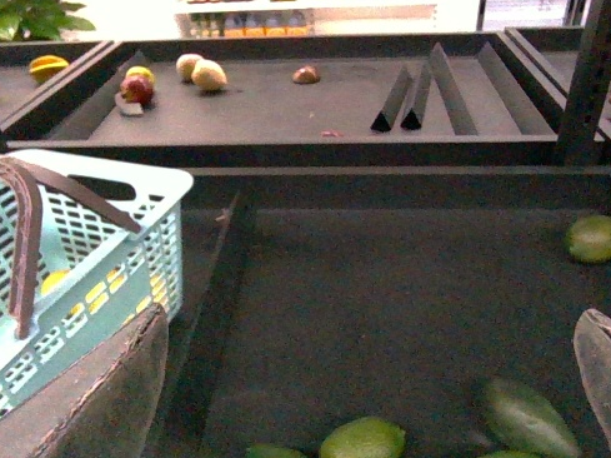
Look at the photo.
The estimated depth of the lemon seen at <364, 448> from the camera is 0.445 metres.
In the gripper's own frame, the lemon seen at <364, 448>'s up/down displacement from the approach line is 0.336 metres down.
